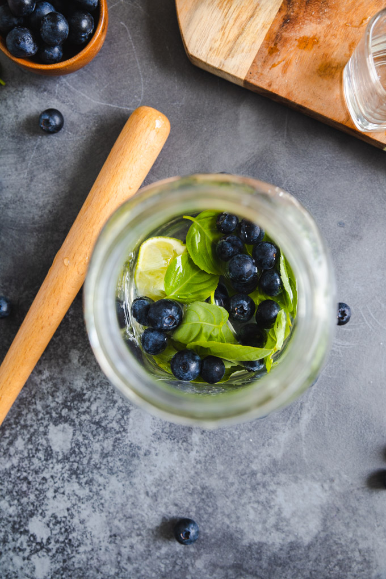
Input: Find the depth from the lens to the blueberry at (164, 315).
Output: That's 24.9cm.
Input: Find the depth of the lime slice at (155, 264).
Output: That's 26.2cm.
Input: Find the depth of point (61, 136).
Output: That's 35.5cm.
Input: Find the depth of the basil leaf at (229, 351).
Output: That's 23.7cm.
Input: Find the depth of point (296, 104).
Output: That's 33.3cm.
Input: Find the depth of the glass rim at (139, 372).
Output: That's 23.0cm.
